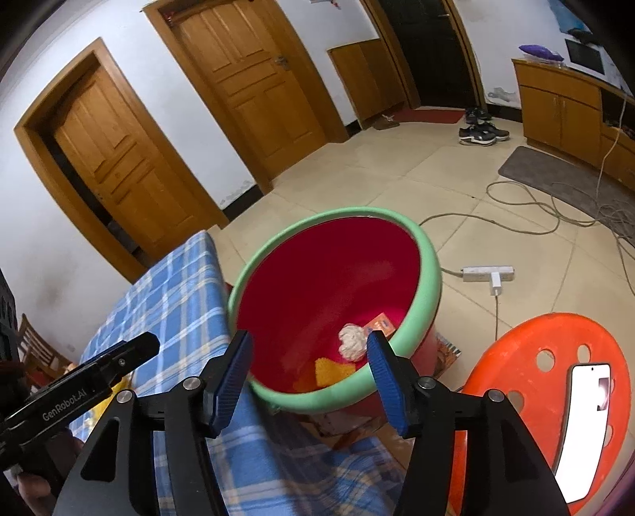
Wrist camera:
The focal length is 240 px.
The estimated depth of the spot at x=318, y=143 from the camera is 215.4 centimetres.
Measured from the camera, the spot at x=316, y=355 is 41.8 centimetres away.
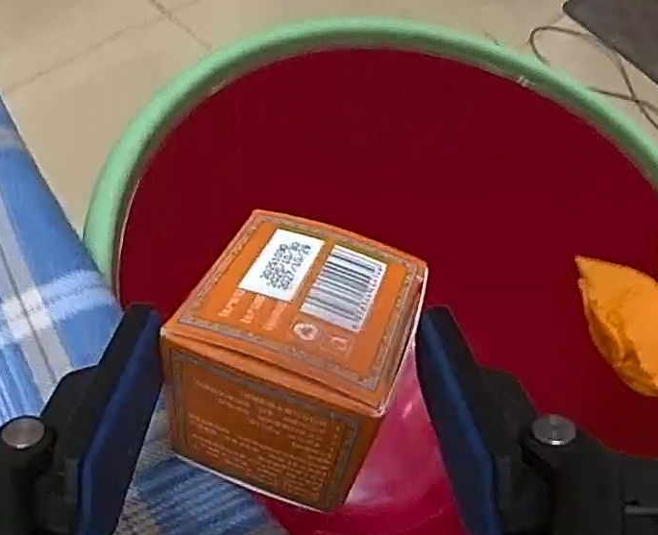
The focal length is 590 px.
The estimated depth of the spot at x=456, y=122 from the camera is 28.8 centimetres.
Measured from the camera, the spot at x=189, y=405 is 11.6 centimetres away.
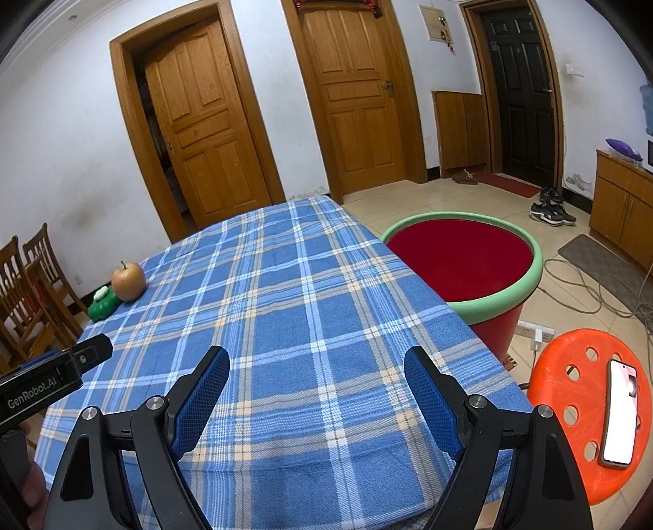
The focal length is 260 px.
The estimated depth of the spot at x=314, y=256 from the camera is 34.7 centimetres.
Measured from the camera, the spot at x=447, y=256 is 43.9 centimetres away.
